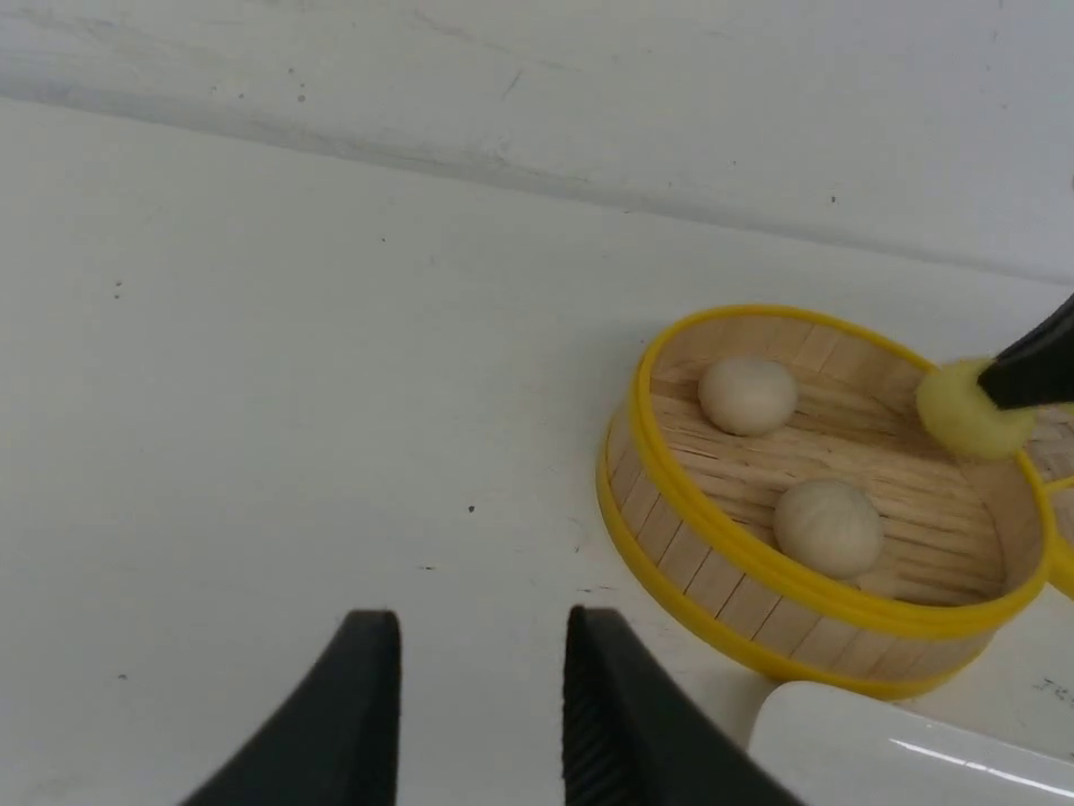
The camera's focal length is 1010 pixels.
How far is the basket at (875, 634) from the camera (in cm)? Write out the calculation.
Real size: about 21.1 cm
Edges: (652, 344), (973, 658)
Size in pixels = sqrt((973 - 652)^2 + (658 - 344)^2) = 449 px
Distance from the camera = focal length * real size / size in pixels = 1010 * 21.1 / 449 = 47.5 cm
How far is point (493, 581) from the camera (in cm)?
47.9
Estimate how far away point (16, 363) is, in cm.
51.4
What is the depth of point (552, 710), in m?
0.436
